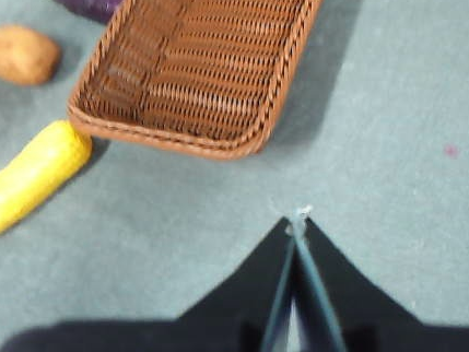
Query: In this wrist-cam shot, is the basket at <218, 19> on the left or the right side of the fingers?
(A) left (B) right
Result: A
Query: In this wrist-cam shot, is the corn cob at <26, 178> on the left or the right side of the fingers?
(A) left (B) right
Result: A
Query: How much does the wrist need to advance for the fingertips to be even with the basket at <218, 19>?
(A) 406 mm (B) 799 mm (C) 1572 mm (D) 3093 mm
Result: A
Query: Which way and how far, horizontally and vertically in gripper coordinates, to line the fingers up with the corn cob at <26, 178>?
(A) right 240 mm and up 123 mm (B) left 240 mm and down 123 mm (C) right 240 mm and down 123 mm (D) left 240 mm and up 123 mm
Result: B
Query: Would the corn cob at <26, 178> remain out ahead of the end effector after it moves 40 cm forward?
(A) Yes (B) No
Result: B
